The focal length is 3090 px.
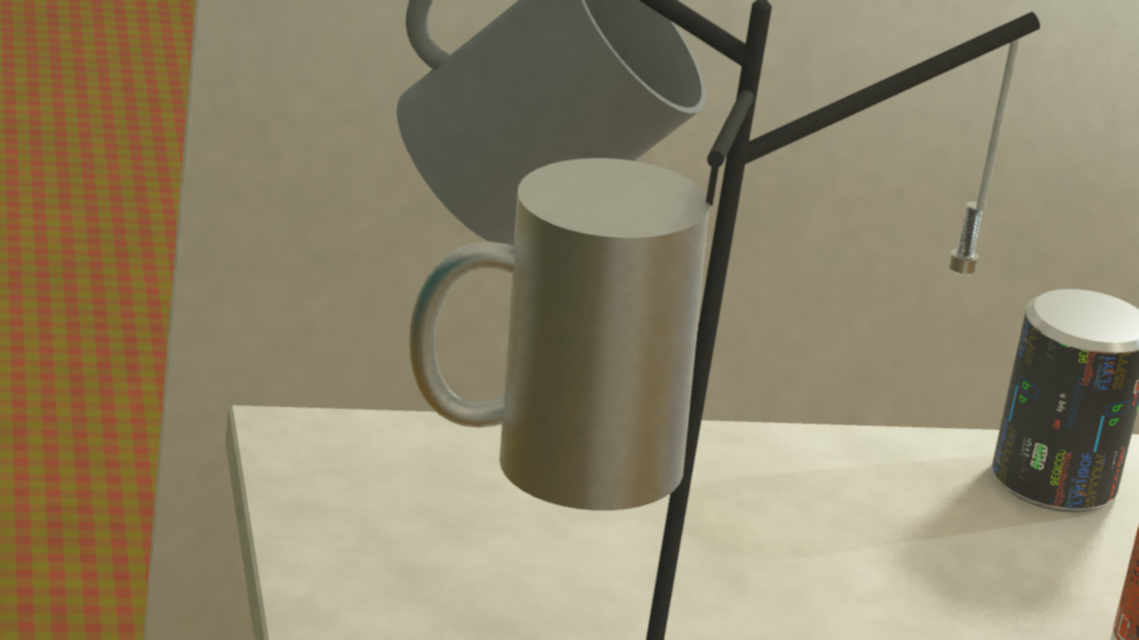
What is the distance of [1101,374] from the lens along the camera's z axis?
172.2cm

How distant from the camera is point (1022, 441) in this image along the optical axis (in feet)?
5.762

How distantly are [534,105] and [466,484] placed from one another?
1.326 ft

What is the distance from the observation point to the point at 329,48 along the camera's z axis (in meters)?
1.952

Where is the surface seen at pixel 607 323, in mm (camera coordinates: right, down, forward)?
(14, 1, 1111)

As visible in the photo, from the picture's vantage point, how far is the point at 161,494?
2.080 m

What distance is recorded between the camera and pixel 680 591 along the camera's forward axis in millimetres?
1632

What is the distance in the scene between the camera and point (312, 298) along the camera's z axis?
2.032 meters

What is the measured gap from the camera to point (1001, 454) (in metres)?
1.776

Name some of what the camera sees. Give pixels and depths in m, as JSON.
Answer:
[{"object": "can", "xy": [1070, 402], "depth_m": 1.731}, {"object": "mug", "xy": [586, 332], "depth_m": 1.114}]

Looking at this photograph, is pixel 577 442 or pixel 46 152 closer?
pixel 577 442

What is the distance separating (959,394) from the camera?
2152 millimetres

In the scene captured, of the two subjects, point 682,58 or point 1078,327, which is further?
point 1078,327

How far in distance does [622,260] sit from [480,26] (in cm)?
88.1

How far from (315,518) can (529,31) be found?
0.398 m

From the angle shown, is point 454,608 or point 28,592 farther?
point 28,592

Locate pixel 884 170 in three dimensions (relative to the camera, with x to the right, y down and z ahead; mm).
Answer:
(210, -100, 2061)

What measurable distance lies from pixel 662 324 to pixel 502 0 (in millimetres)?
866
